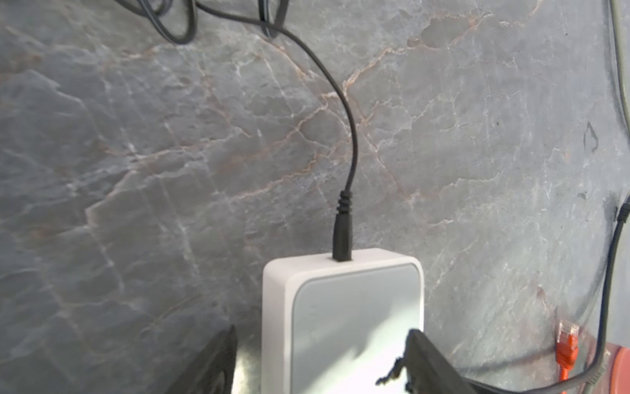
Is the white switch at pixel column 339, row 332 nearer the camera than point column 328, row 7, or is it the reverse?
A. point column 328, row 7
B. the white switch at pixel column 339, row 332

B

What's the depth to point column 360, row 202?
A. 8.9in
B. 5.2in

B

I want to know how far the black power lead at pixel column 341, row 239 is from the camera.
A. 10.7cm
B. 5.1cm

A

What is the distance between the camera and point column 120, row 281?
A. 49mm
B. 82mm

B

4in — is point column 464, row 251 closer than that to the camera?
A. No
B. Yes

A

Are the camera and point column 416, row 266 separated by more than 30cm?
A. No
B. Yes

A

